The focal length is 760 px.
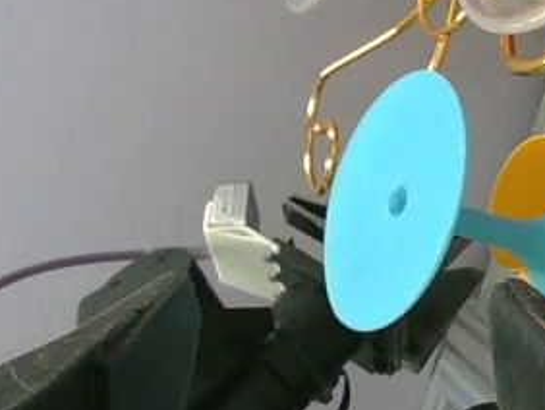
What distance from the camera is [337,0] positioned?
69.1 cm

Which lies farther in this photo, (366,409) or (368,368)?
(366,409)

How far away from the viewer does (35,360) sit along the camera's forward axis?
0.343 feet

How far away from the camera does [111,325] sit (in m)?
0.12

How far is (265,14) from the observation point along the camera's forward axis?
2.239 feet

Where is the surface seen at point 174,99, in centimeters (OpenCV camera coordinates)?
(-8.4, -9.3, 68.6)

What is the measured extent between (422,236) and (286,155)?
0.53 meters

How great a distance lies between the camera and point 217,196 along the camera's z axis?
50.2 centimetres

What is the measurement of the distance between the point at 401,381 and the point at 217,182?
11.77 inches

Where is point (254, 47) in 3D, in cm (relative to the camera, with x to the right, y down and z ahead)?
(-1.5, -14.1, 68.8)

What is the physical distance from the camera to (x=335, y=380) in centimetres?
43.5

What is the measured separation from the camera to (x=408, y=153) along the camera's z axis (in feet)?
0.70

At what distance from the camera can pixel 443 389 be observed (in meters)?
0.79

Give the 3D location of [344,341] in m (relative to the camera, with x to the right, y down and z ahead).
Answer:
(0.042, 0.078, 0.433)

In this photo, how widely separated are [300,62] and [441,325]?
325 millimetres

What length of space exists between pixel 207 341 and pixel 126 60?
0.35 m

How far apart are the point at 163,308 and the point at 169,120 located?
1.872ft

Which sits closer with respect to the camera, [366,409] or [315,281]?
[315,281]

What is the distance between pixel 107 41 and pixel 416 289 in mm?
532

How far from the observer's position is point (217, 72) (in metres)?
0.69
